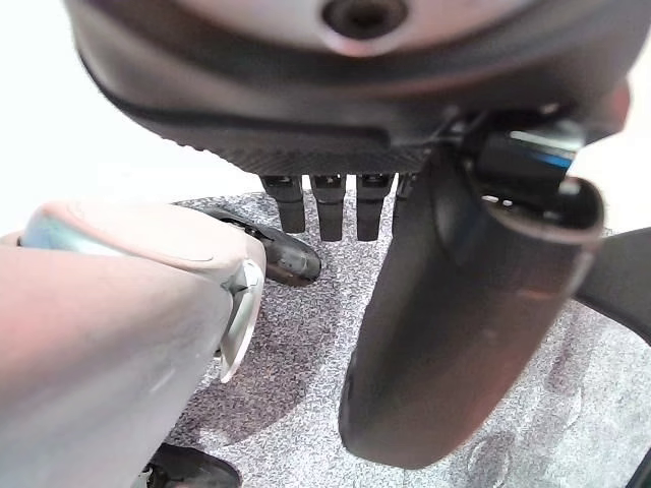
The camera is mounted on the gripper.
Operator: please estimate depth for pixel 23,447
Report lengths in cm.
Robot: 7.0 centimetres
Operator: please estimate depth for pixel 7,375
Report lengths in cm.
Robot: 6.9 centimetres
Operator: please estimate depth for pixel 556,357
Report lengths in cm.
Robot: 55.4 centimetres
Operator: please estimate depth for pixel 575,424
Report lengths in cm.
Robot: 57.0 centimetres
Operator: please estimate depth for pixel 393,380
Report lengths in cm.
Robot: 7.6 centimetres
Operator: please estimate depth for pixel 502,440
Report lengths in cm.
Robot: 53.4 centimetres
